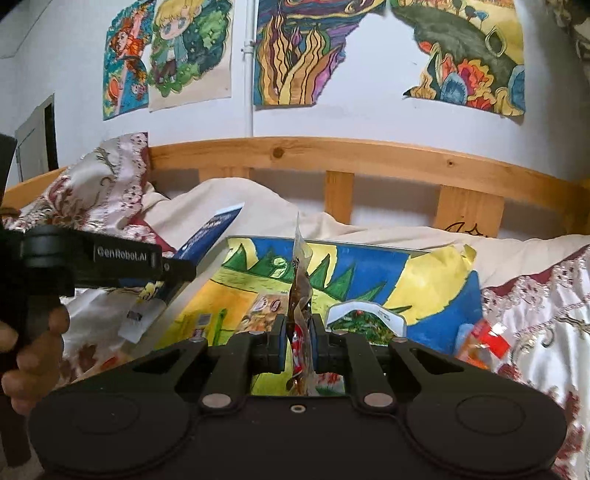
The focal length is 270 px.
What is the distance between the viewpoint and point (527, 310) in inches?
9.20

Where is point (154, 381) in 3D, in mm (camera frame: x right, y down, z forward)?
(-37, 33, 59)

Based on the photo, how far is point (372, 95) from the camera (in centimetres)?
41.7

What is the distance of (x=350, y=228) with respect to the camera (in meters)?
0.43

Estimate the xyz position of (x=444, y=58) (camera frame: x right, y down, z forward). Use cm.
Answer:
(25.6, -34.3, 34.0)

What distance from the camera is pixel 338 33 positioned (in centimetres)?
38.0

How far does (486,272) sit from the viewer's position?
0.29 meters

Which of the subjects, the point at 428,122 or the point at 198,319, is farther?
the point at 428,122

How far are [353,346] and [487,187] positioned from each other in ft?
1.34

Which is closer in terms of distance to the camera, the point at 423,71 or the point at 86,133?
the point at 423,71

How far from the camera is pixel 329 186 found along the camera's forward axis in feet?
1.47

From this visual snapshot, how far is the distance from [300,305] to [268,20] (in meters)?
0.56

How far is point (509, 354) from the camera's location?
0.21 m

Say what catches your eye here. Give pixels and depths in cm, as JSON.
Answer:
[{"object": "yellow packet", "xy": [207, 321], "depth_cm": 30.2}, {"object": "shallow tray", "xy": [417, 252], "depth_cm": 33.8}, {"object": "orange wrapper", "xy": [483, 342], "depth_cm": 16.5}, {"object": "green-and-white bag", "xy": [365, 319], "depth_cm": 26.5}]

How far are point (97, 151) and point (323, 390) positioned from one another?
20.92 inches

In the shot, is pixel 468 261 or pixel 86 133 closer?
pixel 468 261

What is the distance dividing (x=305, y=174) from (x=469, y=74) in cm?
36.1

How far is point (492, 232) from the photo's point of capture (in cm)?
37.7
